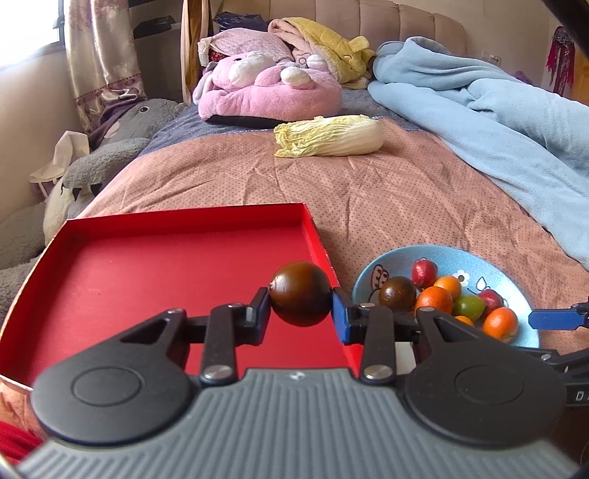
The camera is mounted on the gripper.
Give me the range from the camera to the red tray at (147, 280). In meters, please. 0.256 meters
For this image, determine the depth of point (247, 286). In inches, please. 10.4 inches
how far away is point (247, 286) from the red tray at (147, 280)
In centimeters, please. 11.0 centimeters
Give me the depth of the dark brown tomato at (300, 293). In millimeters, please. 138 millimeters
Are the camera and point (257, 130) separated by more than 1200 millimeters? No
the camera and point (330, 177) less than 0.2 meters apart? No
